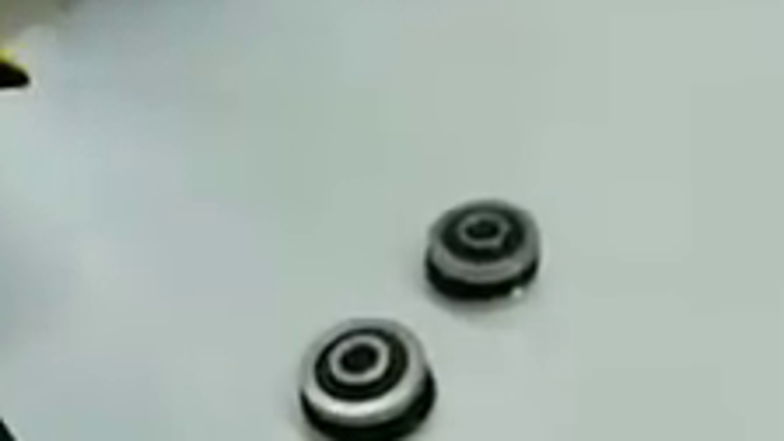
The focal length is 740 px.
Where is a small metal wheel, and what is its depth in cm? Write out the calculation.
Location: (365, 379)
Opposite edges: (302, 383), (432, 383)
Apparent span = 432 - 302 = 130 px
Actual span ≈ 4.1 cm
Distance from the camera = focal length * actual span / apparent span = 740 * 4.1 / 130 = 23.3 cm
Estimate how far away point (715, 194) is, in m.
0.300
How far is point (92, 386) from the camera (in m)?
0.265
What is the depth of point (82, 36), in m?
0.556
